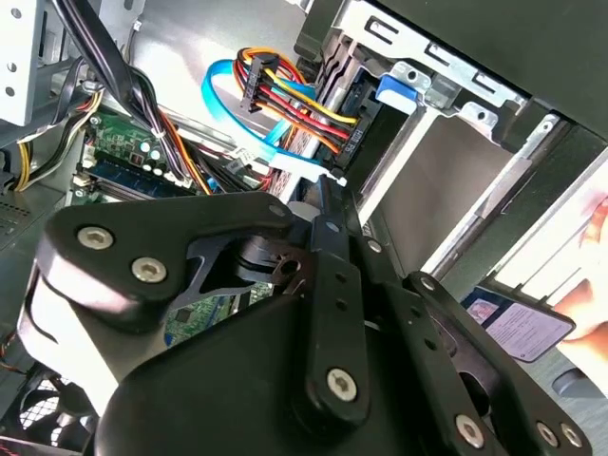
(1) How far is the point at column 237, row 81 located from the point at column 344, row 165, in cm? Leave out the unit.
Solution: 6.1
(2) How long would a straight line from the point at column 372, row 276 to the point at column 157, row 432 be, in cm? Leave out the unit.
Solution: 7.1
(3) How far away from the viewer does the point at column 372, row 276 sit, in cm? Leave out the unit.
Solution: 10.8
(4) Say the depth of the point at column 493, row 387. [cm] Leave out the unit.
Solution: 9.3
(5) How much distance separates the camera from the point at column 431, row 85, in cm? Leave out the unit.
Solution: 15.5
